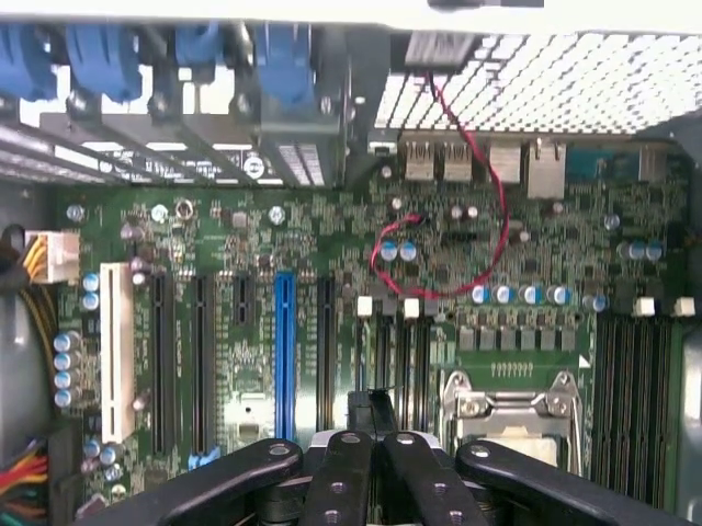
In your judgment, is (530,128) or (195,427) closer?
(530,128)

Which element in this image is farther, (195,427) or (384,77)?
(195,427)

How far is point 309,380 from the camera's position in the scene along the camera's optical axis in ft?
0.72

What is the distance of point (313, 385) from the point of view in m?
0.22

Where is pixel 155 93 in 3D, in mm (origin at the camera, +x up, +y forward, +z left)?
(43, 106, 48)

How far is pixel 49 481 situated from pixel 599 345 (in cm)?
27.4

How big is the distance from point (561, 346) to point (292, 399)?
138 millimetres

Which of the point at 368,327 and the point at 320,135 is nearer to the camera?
the point at 320,135

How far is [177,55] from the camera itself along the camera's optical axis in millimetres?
100

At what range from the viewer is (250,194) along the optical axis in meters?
0.22

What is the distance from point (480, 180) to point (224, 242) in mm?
128

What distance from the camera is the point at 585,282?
0.730ft

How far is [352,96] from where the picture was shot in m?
0.14

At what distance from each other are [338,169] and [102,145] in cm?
8.0

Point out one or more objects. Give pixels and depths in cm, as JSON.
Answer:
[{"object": "green motherboard", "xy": [329, 263], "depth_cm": 21.9}]

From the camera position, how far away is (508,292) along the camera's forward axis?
0.701 ft

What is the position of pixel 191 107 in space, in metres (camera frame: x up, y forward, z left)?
(0.041, 0.109, 0.040)

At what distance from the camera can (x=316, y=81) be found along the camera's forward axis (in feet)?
0.35
